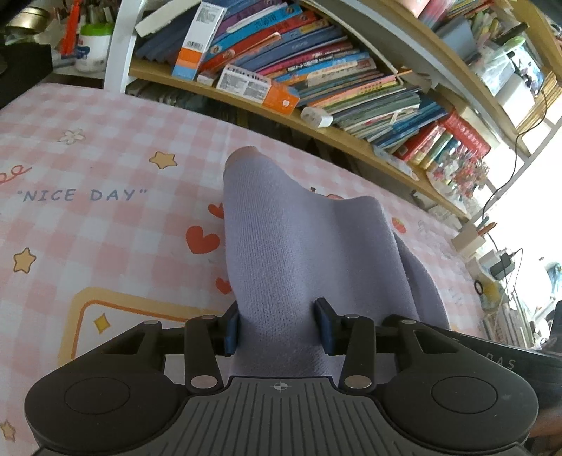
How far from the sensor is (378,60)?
1.314 ft

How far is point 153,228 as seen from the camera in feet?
0.742

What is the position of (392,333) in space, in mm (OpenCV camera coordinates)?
(42, 35, 90)

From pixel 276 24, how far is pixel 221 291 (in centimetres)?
44.9

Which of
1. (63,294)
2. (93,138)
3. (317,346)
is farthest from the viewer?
(93,138)

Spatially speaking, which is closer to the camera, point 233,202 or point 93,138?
point 233,202

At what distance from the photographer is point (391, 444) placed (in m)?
0.038

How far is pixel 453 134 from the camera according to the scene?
531 millimetres

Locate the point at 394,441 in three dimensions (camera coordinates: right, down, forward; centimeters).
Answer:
(2.3, 4.1, 3.9)

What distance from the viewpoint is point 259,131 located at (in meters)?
0.566

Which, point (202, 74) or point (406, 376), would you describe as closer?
point (406, 376)

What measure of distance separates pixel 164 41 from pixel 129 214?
368mm

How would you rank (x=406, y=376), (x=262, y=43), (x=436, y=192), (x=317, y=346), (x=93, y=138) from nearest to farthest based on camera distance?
(x=406, y=376) < (x=317, y=346) < (x=93, y=138) < (x=262, y=43) < (x=436, y=192)

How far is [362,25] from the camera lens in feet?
1.457

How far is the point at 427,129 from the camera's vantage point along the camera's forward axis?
502mm

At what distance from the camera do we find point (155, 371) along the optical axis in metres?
0.061

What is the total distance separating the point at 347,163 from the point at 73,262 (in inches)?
25.38

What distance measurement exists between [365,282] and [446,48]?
0.451 metres

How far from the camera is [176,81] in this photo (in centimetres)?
35.9

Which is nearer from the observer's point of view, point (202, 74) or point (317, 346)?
point (317, 346)

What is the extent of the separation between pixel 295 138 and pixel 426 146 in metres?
0.359

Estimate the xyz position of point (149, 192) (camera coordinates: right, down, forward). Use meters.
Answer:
(-0.139, -0.052, 0.249)

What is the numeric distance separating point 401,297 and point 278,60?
0.445 metres
